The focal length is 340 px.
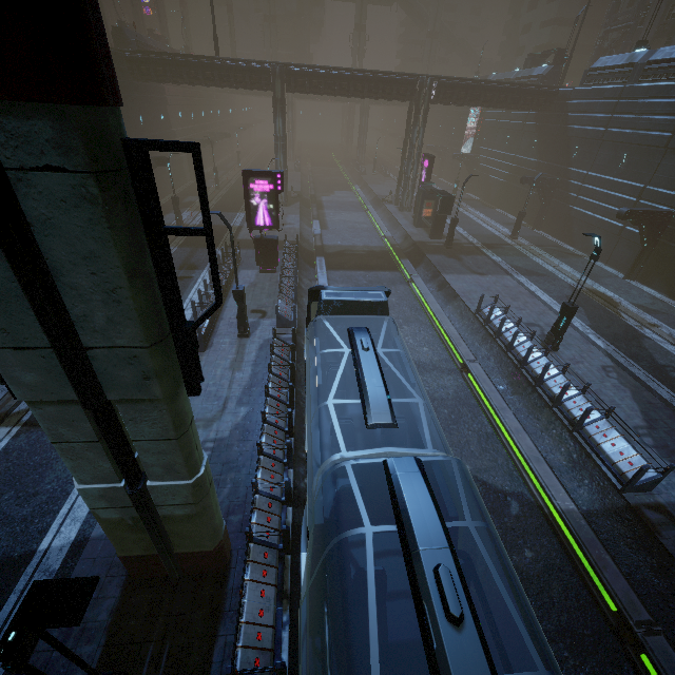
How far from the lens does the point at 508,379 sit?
50.7 feet

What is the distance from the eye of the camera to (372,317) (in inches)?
397

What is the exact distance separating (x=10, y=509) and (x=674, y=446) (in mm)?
20839

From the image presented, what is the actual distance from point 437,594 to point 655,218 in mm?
29260

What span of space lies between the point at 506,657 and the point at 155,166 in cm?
3494

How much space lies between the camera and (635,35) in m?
37.8

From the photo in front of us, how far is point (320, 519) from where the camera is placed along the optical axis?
19.3 feet

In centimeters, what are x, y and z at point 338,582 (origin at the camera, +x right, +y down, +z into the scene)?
(1, 490, 675)

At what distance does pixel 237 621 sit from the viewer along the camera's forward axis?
635 centimetres

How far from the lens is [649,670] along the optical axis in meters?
7.67

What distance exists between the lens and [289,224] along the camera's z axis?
31422mm

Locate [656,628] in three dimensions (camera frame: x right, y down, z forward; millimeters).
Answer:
(7463, 6797, 7895)

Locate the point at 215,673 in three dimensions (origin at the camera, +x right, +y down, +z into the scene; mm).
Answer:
(-2374, 6547, 6578)

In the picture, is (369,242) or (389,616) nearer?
(389,616)

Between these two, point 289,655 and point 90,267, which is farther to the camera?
point 289,655

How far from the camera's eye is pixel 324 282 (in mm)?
22344

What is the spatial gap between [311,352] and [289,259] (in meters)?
14.4

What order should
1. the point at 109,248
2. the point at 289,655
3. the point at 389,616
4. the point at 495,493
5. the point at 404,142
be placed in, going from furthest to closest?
the point at 404,142 > the point at 495,493 > the point at 289,655 > the point at 389,616 > the point at 109,248

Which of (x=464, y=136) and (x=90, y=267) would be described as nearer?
(x=90, y=267)

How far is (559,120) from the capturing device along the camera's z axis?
32.1 m

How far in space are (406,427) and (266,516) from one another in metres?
4.33

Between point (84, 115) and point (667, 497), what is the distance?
15.9 m

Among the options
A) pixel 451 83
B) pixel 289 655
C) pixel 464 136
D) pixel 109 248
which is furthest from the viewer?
pixel 464 136
